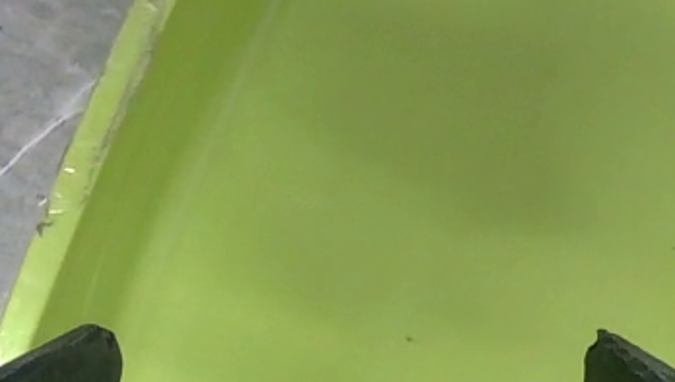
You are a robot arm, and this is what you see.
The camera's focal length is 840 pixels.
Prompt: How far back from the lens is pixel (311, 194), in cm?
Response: about 28.0cm

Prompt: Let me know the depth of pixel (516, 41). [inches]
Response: about 11.3in

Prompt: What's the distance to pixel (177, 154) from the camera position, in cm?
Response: about 27.2cm

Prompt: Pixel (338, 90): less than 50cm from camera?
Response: yes

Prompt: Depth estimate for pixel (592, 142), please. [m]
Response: about 0.294m

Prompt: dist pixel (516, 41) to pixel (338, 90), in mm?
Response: about 64mm

